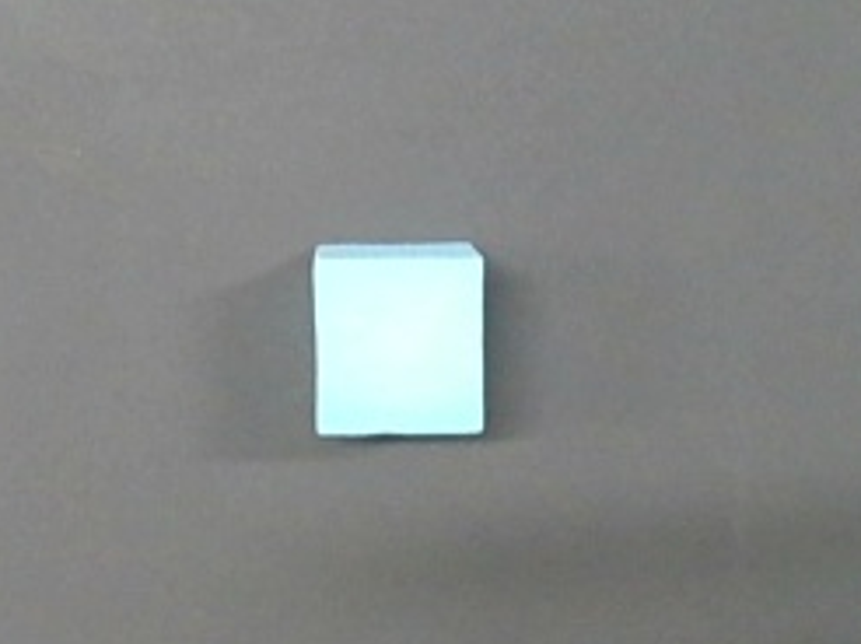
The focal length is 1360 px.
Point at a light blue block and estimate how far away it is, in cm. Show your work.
Position in the image: (397, 302)
Opposite edges: (397, 246), (397, 435)
Size in pixels = 435 - 246 = 189 px
Physical size ≈ 6.5 cm
Depth = focal length × physical size / size in pixels = 1360 × 6.5 / 189 = 46.8 cm
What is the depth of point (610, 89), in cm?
50.0
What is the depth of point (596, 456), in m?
0.53
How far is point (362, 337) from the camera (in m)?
0.47
